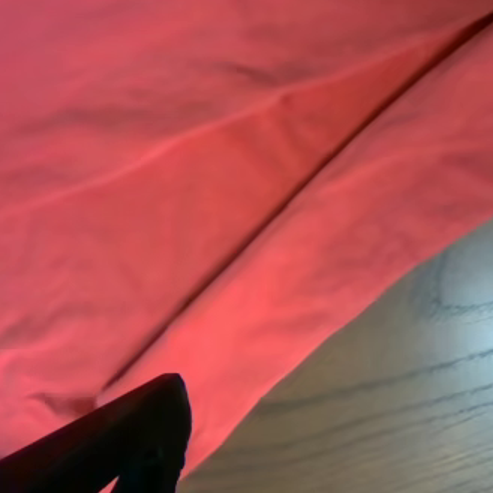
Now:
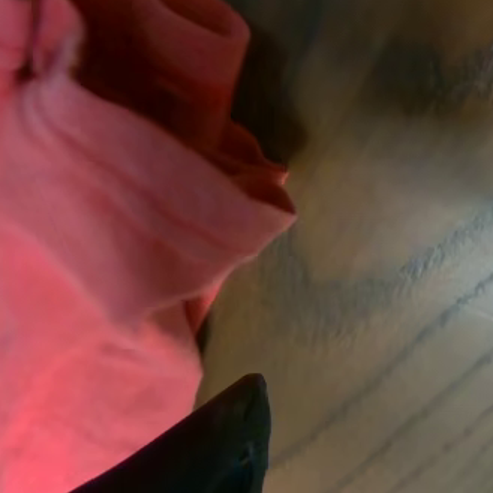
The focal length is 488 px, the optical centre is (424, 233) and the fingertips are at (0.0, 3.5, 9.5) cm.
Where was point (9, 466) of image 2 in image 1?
[300, 214]
